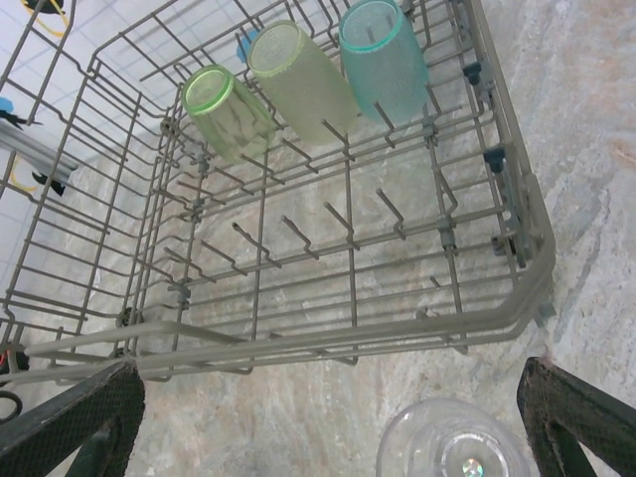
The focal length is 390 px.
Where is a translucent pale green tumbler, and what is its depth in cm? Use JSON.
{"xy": [229, 114], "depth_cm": 41.9}
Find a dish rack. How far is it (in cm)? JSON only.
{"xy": [394, 238], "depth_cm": 38.3}
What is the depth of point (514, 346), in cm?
29.8
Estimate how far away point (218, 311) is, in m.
0.462
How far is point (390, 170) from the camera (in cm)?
42.4
